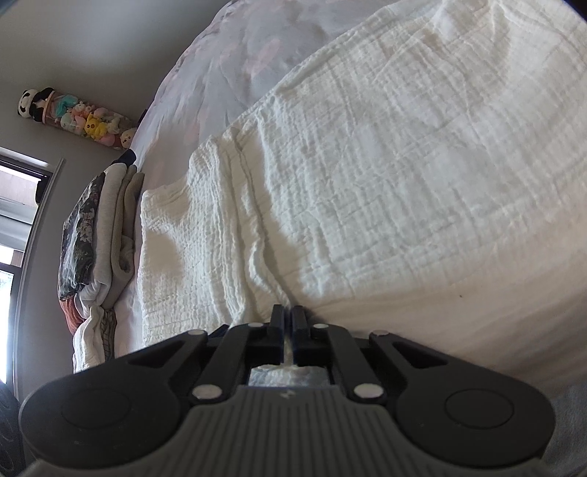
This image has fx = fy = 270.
Can you tell if the spot at pixel (364, 143) is closer to the camera than the spot at pixel (339, 345)? Answer yes or no. -> no
Give the depth of the spot at pixel (256, 38) relative to the camera. Report lengths in inches. Just the number. -> 13.1
Work out how far the spot at pixel (322, 193) is from the spot at pixel (88, 155). Report lengths in inches. Just the number. -> 85.6
Tell me the distance between the spot at pixel (121, 114) and the spot at pixel (364, 143). Report lengths in inches. Just the number. -> 87.8
How do the spot at pixel (322, 193) and the spot at pixel (245, 134) compare, which is closer to the camera? -> spot at pixel (322, 193)
The spot at pixel (88, 155) is how far from the camera (inches)? Just the number. -> 61.8
